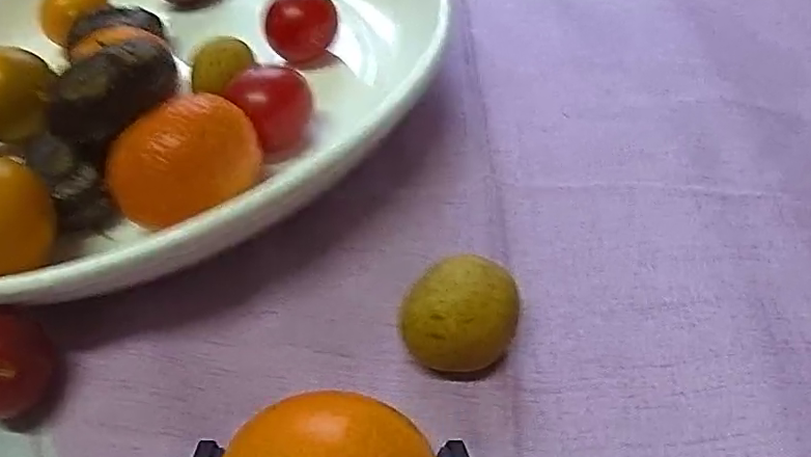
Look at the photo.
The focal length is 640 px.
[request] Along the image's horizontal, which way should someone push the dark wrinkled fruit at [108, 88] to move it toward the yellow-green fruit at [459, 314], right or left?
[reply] Right.
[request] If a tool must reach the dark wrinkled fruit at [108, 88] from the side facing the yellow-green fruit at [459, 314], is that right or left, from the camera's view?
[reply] Right.
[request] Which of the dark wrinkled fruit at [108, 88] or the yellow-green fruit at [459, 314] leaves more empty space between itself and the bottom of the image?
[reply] The dark wrinkled fruit.
